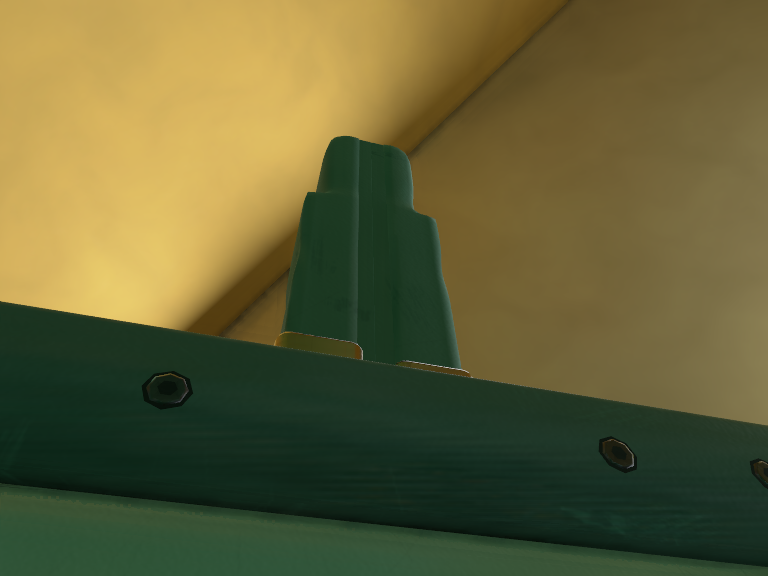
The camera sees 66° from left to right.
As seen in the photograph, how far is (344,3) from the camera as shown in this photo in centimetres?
222.6

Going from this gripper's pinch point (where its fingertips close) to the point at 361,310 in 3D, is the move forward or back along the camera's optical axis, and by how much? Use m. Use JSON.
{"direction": "back", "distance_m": 0.054}

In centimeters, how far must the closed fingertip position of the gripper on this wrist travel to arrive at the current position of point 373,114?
258.8

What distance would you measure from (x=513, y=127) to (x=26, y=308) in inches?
114.92

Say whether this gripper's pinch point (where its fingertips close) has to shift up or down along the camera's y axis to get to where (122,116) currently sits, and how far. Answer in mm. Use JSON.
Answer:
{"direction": "up", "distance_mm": 527}

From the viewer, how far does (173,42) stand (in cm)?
188.3

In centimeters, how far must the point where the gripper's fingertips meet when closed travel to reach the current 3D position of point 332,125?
245.4

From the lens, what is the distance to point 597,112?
105.87 inches

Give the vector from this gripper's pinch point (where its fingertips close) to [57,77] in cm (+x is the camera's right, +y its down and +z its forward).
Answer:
(-95.0, -58.8, 156.6)

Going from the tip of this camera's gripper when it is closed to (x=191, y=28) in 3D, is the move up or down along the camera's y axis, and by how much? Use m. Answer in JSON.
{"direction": "up", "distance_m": 0.811}

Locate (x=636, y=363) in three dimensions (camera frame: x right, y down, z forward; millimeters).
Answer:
(891, 266, 2068)

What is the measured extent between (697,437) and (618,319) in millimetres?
2254

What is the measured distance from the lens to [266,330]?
264.2cm

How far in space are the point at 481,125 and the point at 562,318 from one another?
1129 mm

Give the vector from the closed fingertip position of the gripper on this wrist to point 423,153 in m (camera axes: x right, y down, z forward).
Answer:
(0.201, -0.636, 2.745)

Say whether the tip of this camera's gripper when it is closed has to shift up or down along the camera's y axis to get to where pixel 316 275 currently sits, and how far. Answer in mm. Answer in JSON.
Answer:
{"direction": "down", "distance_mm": 27}

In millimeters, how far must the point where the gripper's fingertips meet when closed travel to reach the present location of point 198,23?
2030

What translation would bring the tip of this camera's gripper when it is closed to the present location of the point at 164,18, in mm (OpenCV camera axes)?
(-678, -811, 1676)

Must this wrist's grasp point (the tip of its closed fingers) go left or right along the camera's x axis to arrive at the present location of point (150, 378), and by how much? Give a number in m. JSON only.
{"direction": "left", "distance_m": 0.018}

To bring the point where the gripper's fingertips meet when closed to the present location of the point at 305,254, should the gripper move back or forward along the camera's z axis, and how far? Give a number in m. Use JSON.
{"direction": "back", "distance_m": 0.048}
